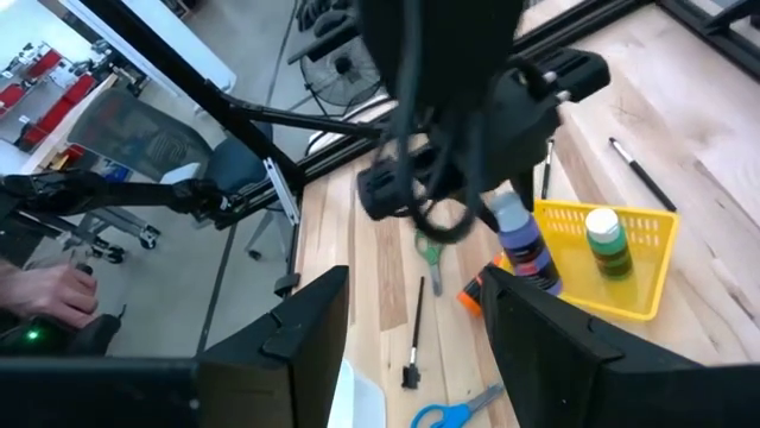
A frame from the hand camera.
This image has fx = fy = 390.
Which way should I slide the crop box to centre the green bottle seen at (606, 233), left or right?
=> right
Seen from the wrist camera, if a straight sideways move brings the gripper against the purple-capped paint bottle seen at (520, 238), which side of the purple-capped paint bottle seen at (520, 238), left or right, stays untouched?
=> right
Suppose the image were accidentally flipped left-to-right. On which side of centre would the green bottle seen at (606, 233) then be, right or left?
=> left
